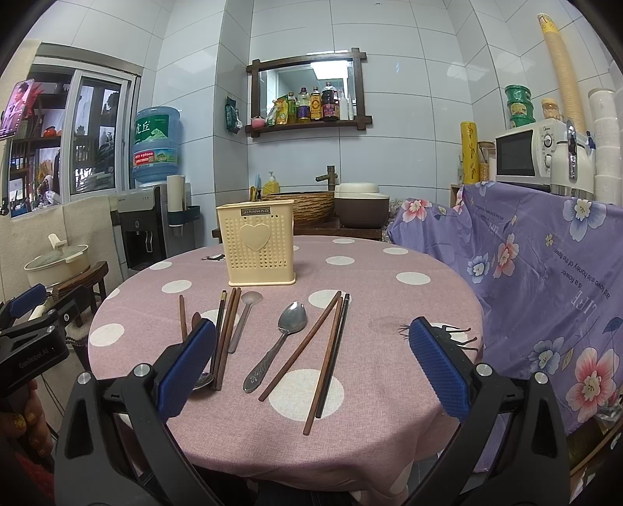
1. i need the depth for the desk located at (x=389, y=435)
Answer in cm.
14.3 centimetres.
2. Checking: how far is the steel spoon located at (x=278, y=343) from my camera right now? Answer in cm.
27.6 centimetres.
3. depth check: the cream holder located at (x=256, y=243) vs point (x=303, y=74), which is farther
Point (x=303, y=74).
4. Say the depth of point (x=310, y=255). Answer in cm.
63.3 centimetres.
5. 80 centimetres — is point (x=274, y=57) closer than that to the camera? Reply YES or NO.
NO.
